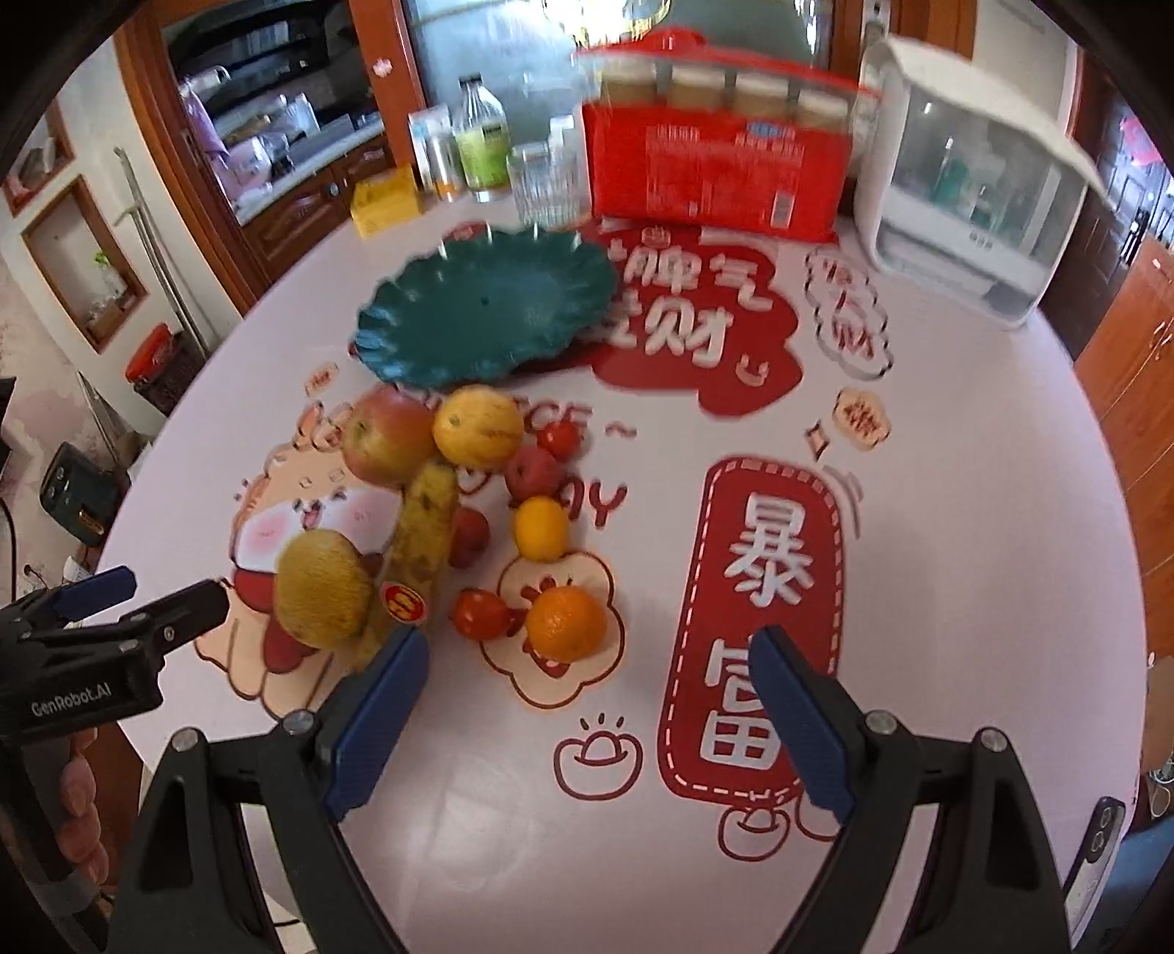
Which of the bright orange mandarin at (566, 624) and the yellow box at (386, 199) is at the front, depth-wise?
bright orange mandarin
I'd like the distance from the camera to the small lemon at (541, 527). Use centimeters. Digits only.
23.9
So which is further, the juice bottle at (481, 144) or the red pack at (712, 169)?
juice bottle
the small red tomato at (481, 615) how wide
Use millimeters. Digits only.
32
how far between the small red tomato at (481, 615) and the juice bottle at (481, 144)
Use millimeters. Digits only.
588
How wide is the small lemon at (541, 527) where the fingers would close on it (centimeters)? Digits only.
3.2
